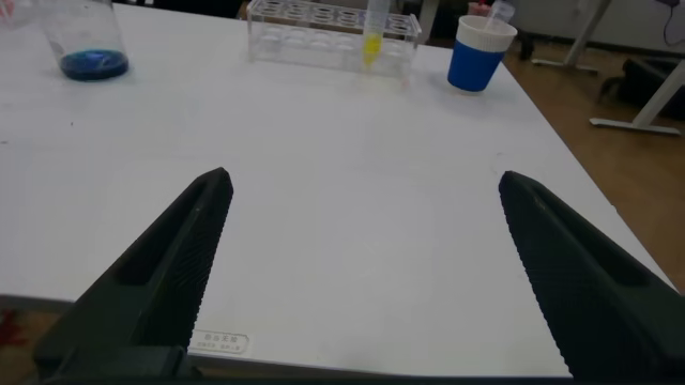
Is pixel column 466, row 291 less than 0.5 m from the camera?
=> Yes
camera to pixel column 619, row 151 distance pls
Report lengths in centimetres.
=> 189.0 cm
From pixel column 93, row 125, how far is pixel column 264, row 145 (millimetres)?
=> 178 mm
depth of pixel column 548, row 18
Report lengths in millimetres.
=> 3105 mm
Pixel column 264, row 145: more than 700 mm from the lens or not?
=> No
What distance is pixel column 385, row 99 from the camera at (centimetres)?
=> 46.9 cm
